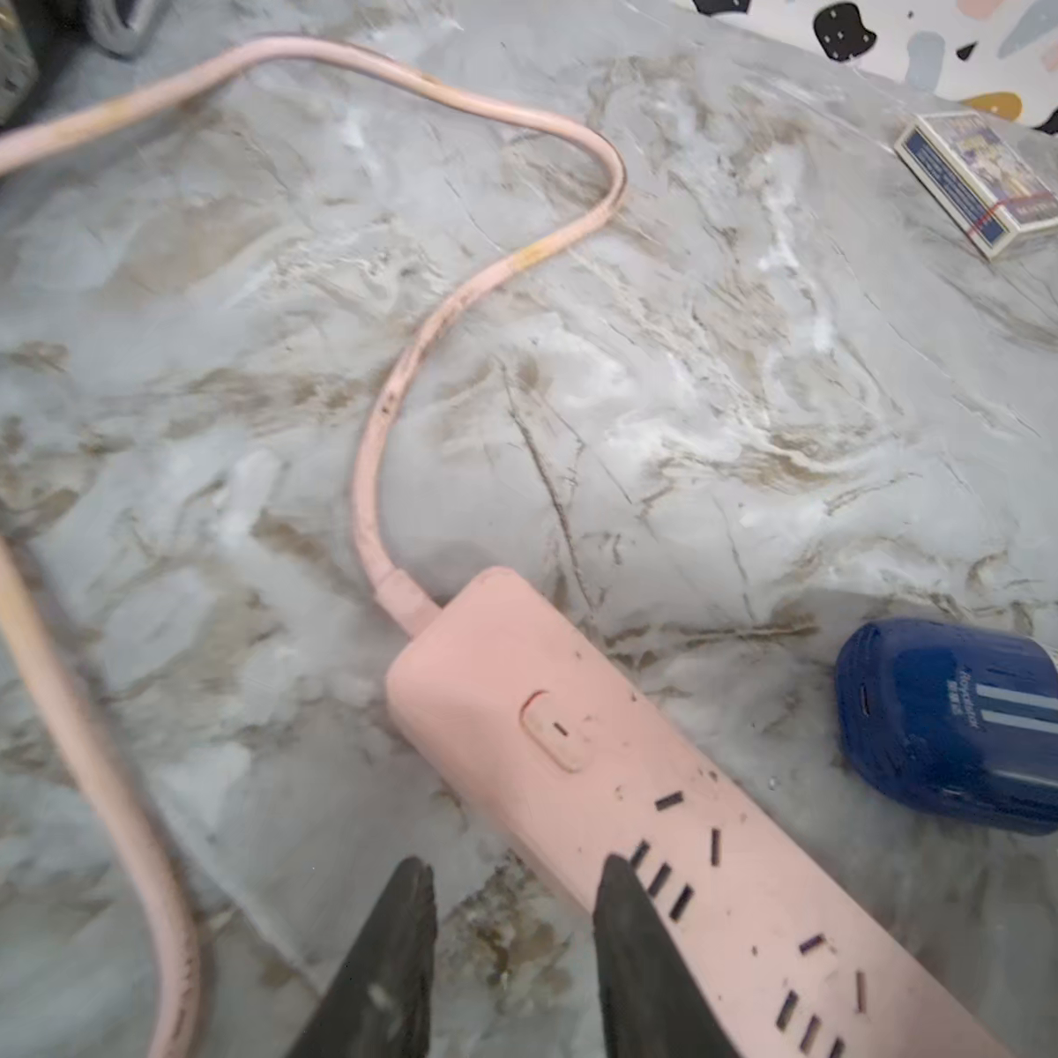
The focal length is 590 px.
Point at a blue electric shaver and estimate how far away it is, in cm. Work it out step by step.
Pixel: (963, 724)
Endpoints: (957, 820), (991, 630)
Size in pixels = √((991 − 957)² + (820 − 630)²) = 193 px
True size ≈ 5.3 cm
Depth = focal length × true size / size in pixels = 590 × 5.3 / 193 = 16.2 cm
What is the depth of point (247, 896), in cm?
13.2
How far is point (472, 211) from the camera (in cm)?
24.0
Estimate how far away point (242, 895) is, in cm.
13.2
